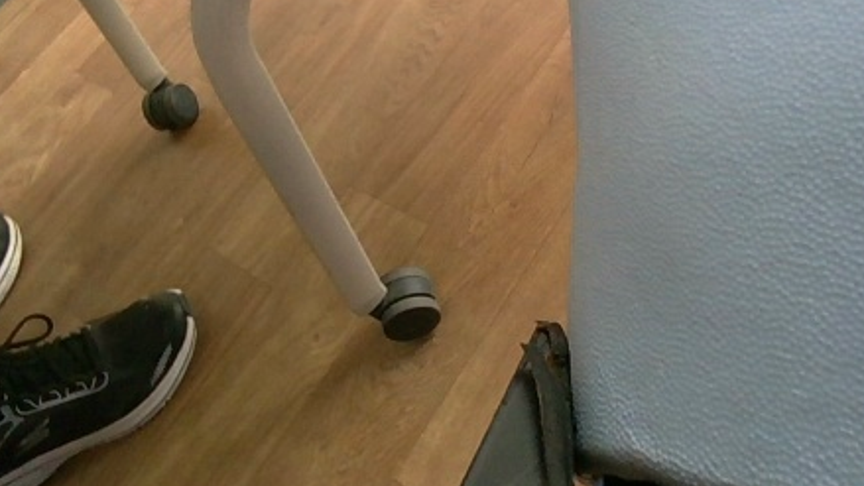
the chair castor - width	6cm
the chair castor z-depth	65cm
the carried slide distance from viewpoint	6cm
